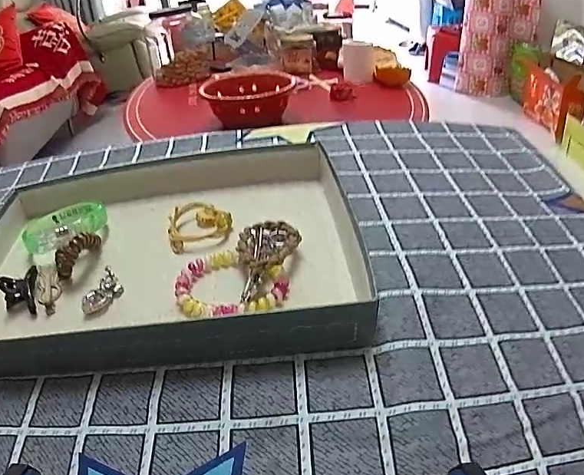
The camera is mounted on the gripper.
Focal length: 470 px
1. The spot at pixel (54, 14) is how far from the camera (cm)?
~231 cm
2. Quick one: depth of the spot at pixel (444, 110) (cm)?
~218 cm
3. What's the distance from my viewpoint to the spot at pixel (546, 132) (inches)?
~80 in
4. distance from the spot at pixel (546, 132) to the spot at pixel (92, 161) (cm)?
~214 cm
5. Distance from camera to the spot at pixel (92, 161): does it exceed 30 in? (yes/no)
no
